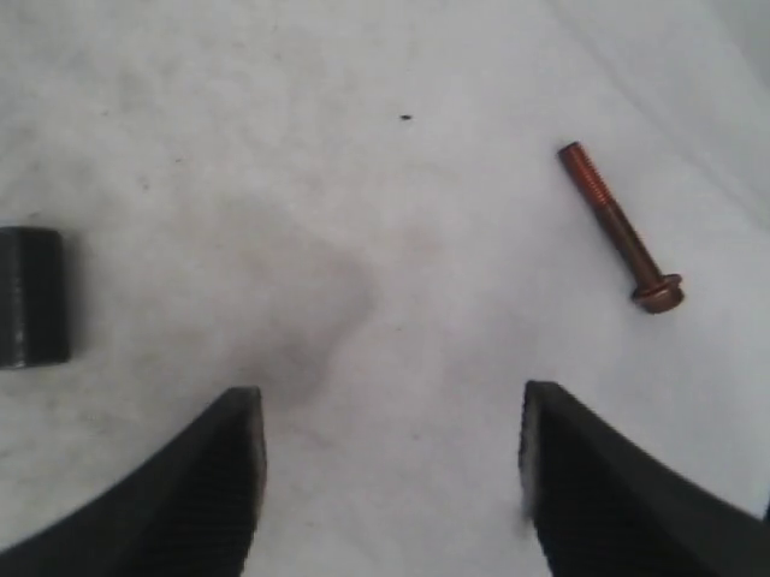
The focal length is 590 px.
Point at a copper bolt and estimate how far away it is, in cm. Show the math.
Location: (620, 228)
Edges: (559, 160), (672, 308)
Apparent size = sqrt((672 - 559)^2 + (308 - 160)^2) = 186 px
Physical size: about 7.4 cm
Depth = focal length * physical size / apparent size = 590 * 7.4 / 186 = 23.5 cm
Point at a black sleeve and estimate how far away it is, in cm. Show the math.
Location: (30, 295)
Edges: (36, 227), (36, 366)
Apparent size = 366 - 227 = 139 px
Physical size: about 3.3 cm
Depth = focal length * physical size / apparent size = 590 * 3.3 / 139 = 14.0 cm
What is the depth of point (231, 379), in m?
0.169
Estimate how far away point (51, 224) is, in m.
0.155
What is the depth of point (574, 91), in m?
0.241
